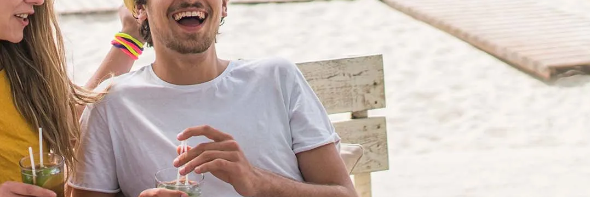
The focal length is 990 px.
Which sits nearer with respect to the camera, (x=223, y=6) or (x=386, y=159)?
(x=223, y=6)

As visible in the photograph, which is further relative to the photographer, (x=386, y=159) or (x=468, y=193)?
(x=468, y=193)

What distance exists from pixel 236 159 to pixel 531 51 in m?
5.55

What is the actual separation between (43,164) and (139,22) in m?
0.81

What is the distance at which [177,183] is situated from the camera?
218cm

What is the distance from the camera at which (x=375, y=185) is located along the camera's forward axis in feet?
16.5

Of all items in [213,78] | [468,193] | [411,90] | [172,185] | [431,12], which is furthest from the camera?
[431,12]

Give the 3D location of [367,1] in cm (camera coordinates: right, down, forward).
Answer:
(64, -86, 903)

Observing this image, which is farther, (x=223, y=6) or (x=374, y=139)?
(x=374, y=139)

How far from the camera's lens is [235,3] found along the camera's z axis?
8.70m

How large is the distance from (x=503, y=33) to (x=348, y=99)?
488 cm

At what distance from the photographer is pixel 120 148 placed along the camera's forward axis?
2491 mm

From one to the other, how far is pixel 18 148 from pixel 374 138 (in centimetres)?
149

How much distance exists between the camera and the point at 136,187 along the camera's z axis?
2482 mm

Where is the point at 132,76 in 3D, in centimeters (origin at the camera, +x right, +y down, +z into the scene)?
(-43, -6, 259)

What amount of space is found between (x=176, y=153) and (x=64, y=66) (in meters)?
0.36

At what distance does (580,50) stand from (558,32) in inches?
20.6

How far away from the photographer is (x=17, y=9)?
2.24 meters

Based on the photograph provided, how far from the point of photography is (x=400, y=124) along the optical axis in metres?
6.21

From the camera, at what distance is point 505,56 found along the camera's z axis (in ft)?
24.7

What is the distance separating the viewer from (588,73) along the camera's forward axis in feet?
24.2

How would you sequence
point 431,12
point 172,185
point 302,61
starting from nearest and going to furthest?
point 172,185 → point 302,61 → point 431,12

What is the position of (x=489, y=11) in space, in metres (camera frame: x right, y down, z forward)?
(1.64, -0.74, 8.73)
